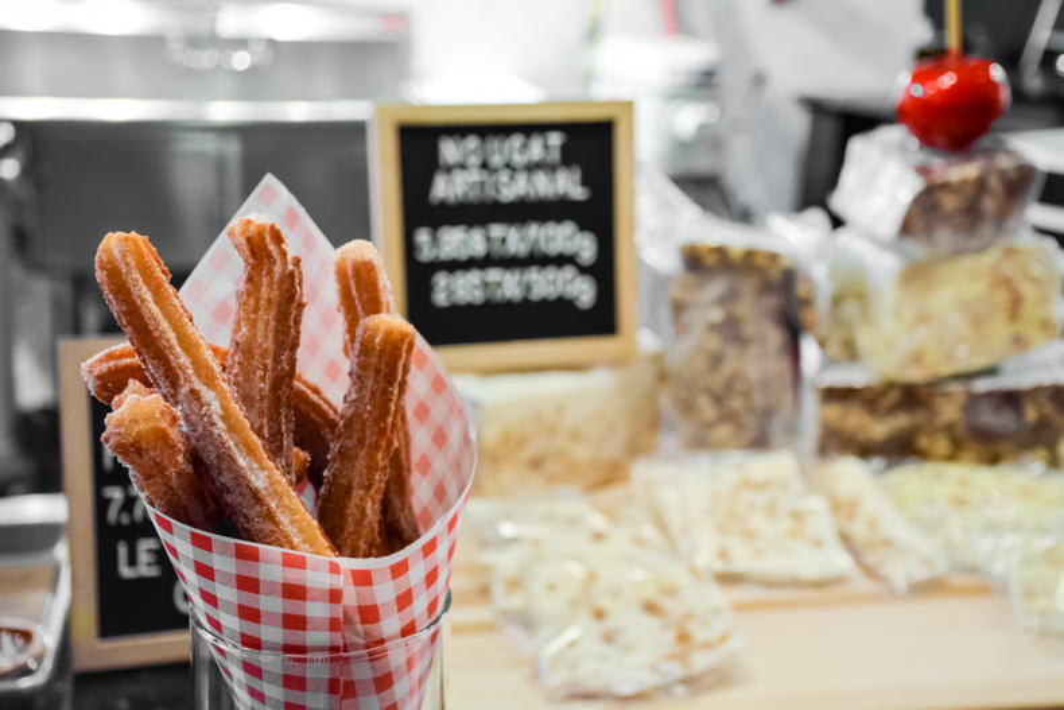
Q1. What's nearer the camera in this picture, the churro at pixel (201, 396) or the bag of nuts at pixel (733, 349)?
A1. The churro is nearer the lens.

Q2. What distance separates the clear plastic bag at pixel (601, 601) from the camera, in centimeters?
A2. Its depth is about 100.6 centimeters.

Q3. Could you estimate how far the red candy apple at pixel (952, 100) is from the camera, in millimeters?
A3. I'd say 1171 millimeters.

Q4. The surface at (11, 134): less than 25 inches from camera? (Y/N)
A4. N.

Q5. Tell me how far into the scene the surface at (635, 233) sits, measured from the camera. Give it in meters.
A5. Approximately 1.271 meters.

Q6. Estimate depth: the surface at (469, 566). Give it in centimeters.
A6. About 111.1 centimeters from the camera.

